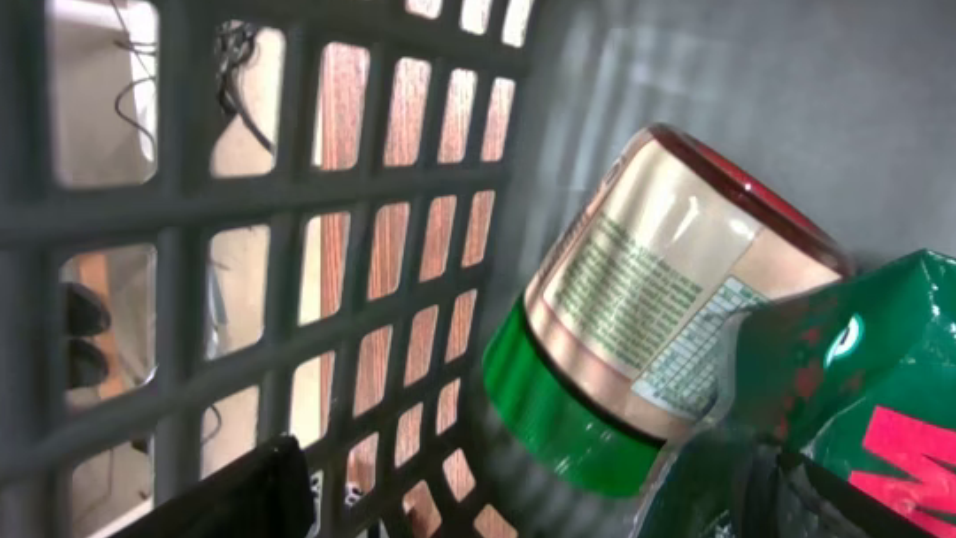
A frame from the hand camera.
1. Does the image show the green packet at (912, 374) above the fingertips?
yes
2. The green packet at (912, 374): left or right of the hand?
right
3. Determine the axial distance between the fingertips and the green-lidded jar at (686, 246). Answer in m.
0.045
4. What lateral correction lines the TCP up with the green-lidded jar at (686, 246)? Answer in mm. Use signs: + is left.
-36
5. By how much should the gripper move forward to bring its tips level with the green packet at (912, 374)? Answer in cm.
4.7
